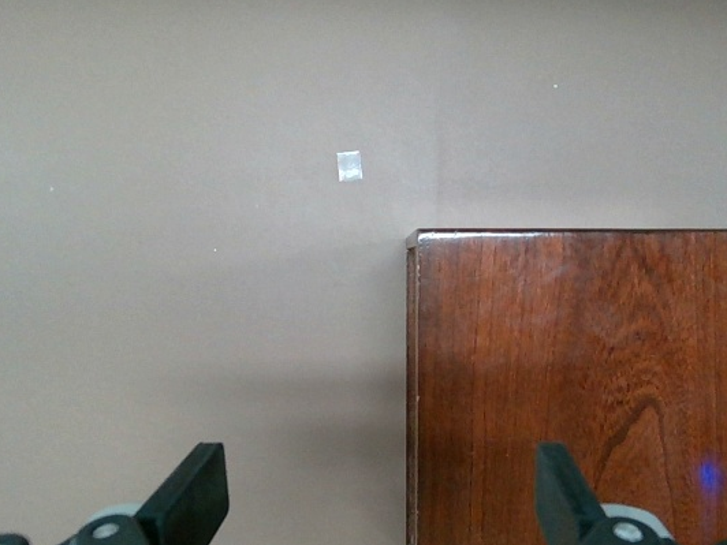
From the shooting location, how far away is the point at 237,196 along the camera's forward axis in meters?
0.560

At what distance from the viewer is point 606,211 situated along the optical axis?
1.790ft

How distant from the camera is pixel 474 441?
0.349 meters

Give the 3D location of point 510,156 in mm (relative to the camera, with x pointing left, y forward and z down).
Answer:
(-153, 547, -120)

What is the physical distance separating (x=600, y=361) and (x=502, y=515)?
124 mm

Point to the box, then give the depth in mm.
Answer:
(603, 406), 346 mm

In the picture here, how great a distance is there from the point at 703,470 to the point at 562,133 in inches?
13.52

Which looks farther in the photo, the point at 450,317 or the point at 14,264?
the point at 14,264

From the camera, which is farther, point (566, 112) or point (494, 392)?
point (566, 112)

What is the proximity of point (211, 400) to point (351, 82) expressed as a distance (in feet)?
1.201

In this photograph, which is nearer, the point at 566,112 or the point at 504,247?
the point at 504,247

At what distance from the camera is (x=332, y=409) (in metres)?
0.564

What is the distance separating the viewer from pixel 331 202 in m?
0.556

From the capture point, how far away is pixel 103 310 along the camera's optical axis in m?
0.569

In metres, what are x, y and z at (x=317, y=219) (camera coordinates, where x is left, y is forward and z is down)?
(0.047, 0.557, -0.055)

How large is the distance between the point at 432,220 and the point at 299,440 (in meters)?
0.274

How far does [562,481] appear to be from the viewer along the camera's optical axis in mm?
123

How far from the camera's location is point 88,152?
0.564 metres
